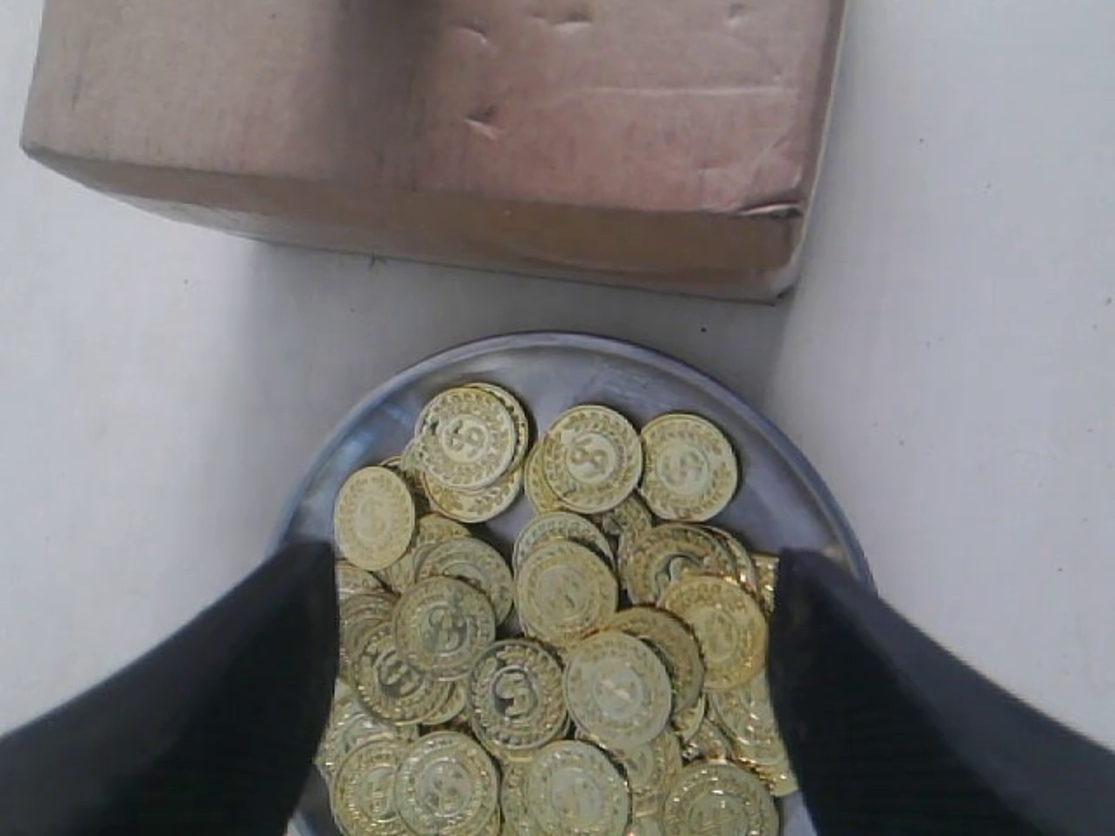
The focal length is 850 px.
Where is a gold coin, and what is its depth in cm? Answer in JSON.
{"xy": [690, 478], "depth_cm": 26.3}
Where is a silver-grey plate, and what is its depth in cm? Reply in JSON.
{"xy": [784, 509], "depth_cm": 25.2}
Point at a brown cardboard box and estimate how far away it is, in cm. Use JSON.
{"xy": [598, 140], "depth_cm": 17.6}
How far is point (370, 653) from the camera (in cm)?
28.5
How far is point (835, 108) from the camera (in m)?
0.27
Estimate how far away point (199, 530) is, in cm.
32.5
